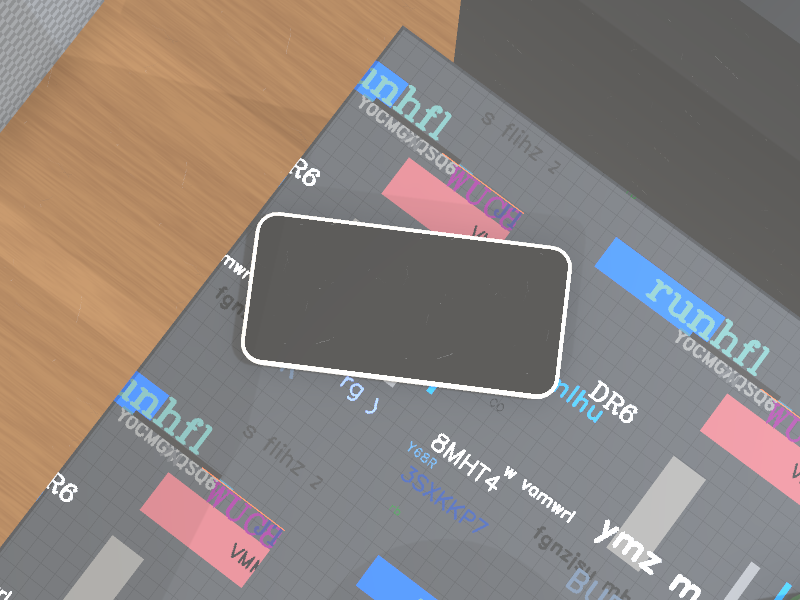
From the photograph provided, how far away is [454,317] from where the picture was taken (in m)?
0.914

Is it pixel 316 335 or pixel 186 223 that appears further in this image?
pixel 186 223

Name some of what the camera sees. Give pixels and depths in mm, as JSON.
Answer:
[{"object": "phone", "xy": [406, 305], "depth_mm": 914}]

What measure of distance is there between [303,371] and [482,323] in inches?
3.63

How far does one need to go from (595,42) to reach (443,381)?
0.751 feet

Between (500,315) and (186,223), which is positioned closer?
(500,315)

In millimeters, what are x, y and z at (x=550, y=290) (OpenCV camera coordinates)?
(75, -5, 915)

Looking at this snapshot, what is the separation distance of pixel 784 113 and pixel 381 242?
20.9cm

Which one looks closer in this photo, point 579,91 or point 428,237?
point 428,237

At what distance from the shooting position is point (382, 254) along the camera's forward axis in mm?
917

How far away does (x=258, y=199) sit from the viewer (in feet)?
5.478

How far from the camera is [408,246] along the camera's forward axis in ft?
3.011

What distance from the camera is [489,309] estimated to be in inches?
35.99

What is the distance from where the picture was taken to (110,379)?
1.651 metres

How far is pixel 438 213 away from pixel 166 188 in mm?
780

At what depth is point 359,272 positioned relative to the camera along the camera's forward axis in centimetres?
91.6

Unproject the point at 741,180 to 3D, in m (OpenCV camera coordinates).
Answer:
(0.197, -0.069, 1.066)

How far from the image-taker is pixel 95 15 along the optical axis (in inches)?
66.50
